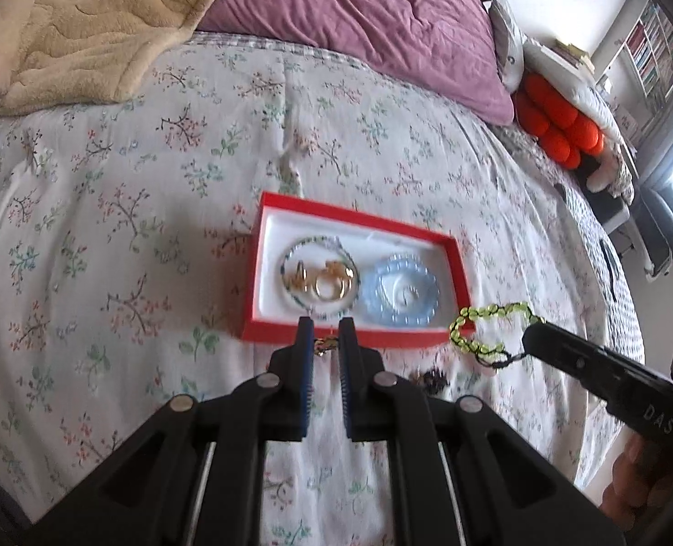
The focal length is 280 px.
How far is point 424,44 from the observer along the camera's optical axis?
17.16 inches

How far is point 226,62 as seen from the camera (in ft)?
0.869

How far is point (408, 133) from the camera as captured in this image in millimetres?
346

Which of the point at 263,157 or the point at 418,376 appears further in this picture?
the point at 263,157

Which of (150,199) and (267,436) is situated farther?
(150,199)

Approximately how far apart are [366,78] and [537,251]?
1.353ft

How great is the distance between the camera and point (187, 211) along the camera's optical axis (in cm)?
20.8

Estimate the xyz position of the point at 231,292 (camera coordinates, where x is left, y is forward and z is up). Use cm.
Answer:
(7.8, 19.9, -1.5)

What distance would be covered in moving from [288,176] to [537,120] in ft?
2.903

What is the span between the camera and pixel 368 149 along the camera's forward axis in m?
0.315

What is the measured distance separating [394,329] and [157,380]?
162 millimetres

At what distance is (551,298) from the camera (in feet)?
1.203

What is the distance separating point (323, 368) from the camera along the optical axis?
0.674ft

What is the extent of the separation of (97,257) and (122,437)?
140 millimetres

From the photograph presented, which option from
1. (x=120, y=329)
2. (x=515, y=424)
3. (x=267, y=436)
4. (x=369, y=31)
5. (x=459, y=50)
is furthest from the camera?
(x=459, y=50)

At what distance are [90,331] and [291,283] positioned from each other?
6.25 inches

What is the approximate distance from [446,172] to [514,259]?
6.54 inches

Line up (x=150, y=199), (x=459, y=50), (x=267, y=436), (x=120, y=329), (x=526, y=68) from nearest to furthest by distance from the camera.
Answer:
(x=267, y=436), (x=120, y=329), (x=150, y=199), (x=459, y=50), (x=526, y=68)

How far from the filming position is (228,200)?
0.227 meters

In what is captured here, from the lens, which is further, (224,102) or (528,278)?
(528,278)

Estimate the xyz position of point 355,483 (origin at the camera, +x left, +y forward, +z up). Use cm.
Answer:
(-1.7, 17.2, -16.3)

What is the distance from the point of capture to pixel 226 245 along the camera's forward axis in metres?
0.213

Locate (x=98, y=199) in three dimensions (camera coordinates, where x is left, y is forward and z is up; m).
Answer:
(0.218, 0.182, 0.064)
